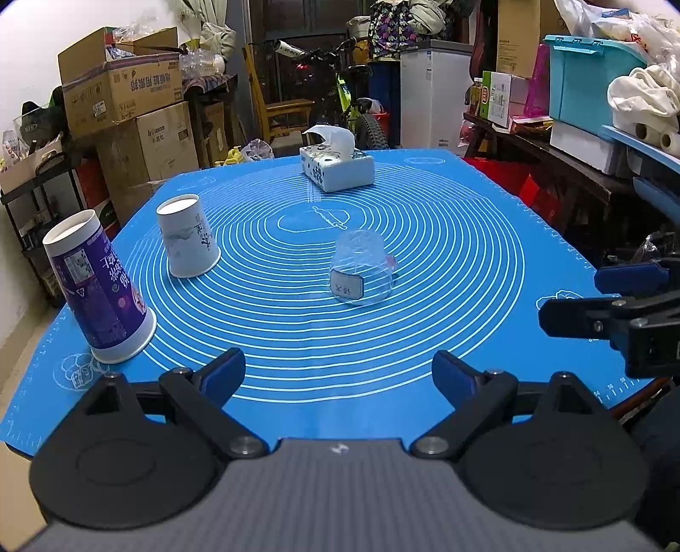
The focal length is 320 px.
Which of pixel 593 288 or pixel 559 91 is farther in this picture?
pixel 559 91

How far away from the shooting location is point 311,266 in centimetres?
33.4

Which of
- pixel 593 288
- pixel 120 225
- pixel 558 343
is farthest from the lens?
pixel 120 225

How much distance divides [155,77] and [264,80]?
1974mm

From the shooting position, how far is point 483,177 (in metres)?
0.55

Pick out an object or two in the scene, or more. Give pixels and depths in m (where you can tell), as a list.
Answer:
- purple paper cup (100,289): 0.199 m
- blue mat (468,263): 0.325 m
- clear plastic cup (361,272)
- tissue box (338,168): 0.476 m
- white paper cup (187,242): 0.312 m
- bicycle (340,85)

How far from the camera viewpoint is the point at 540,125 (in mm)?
815

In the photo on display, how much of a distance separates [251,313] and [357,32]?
2901 mm

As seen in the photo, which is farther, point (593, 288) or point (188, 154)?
point (188, 154)

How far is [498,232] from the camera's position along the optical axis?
1.240ft

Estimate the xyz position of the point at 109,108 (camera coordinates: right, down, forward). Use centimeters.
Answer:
(-74.7, -54.5, 70.5)

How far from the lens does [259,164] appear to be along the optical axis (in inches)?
25.77

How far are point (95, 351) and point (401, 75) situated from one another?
7.160ft

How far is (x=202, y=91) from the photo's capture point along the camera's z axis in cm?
109.9

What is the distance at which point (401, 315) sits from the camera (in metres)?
0.27

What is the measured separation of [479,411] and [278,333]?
207 millimetres

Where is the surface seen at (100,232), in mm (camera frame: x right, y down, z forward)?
(-192, -36, 197)

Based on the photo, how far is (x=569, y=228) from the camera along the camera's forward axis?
2.287ft
